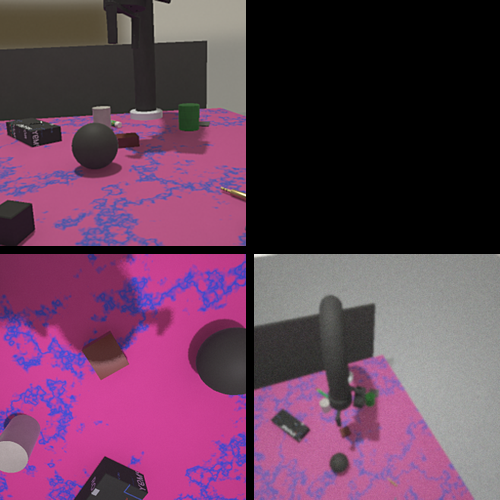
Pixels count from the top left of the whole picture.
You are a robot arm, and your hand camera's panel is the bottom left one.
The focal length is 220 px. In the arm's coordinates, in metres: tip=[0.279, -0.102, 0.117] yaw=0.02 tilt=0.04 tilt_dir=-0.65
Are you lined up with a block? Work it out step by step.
Block: at (105, 355)
Spot straight below the gripper: (104, 353)
Gap right in the picture ≈ 0.001 m
Gap up in the picture ≈ -0.003 m
Picture right, in the arm's axes = (cos(yaw), sin(yaw)) = (cos(0.02), sin(0.02)) = (1.000, 0.020)
Picture up, in the arm's axes = (-sin(yaw), cos(yaw)) = (-0.020, 1.000)
Move = gap right × picture right + gap up × picture up = 0.001 × (1.000, 0.020) + (-0.003) × (-0.020, 1.000) = (0.001, -0.003) m
New position = tip + move = (0.279, -0.102) + (0.001, -0.003) = (0.280, -0.105) m
Distance to move = √(0.001² + (-0.003)²) = 0.003 m
Lined up (within 0.02 m)? 0.003 < 0.02, so yes
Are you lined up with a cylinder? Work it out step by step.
Cylinder: at (15, 444)
Spot straight below the gripper: (104, 353)
Gap right in the picture ≈ -0.094 m
Gap up in the picture ≈ -0.086 m
Picture right, in the arm's axes = (cos(yaw), sin(yaw)) = (cos(0.02), sin(0.02)) = (1.000, 0.020)
Picture up, in the arm's axes = (-sin(yaw), cos(yaw)) = (-0.020, 1.000)
Move = gap right × picture right + gap up × picture up = -0.094 × (1.000, 0.020) + (-0.086) × (-0.020, 1.000) = (-0.092, -0.088) m
New position = tip + move = (0.279, -0.102) + (-0.092, -0.088) = (0.187, -0.190) m
Distance to move = √((-0.092)² + (-0.088)²) = 0.127 m
Lined up (within 0.02 m)? 0.127 ≥ 0.02, so no
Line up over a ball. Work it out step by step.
Ball: at (235, 361)
Spot straight below the gripper: (104, 353)
Gap right in the picture ≈ 0.111 m
Gap up in the picture ≈ 0.002 m
Picture right, in the arm's axes = (cos(yaw), sin(yaw)) = (cos(0.02), sin(0.02)) = (1.000, 0.020)
Picture up, in the arm's axes = (-sin(yaw), cos(yaw)) = (-0.020, 1.000)
Move = gap right × picture right + gap up × picture up = 0.111 × (1.000, 0.020) + 0.002 × (-0.020, 1.000) = (0.111, 0.004) m
New position = tip + move = (0.279, -0.102) + (0.111, 0.004) = (0.390, -0.098) m
Distance to move = √(0.111² + 0.004²) = 0.111 m
Lined up before moving (within 0.02 m)? 0.111 ≥ 0.02, so no
